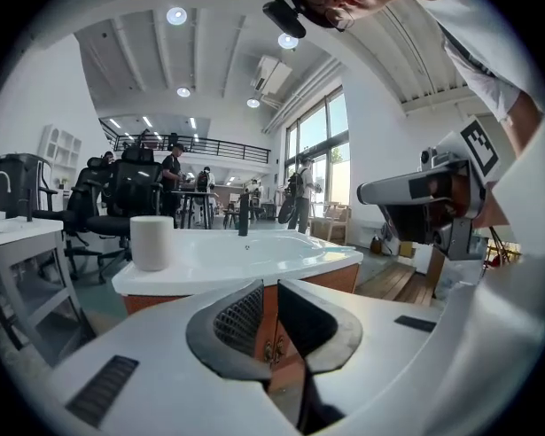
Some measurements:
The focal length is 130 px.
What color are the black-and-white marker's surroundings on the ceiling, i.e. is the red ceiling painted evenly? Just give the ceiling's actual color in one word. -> White
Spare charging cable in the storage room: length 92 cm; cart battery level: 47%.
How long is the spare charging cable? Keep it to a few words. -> 92 cm
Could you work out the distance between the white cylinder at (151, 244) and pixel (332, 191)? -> Estimated: 4.16m.
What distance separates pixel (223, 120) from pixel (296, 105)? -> Best guess: 3.64m.
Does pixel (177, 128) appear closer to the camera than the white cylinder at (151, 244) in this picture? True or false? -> false
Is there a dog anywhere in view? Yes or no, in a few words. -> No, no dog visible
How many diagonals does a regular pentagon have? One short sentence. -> A regular pentagon has five diagonals.
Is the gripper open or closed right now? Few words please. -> It's open
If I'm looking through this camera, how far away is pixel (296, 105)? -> About 4.42m from the camera.
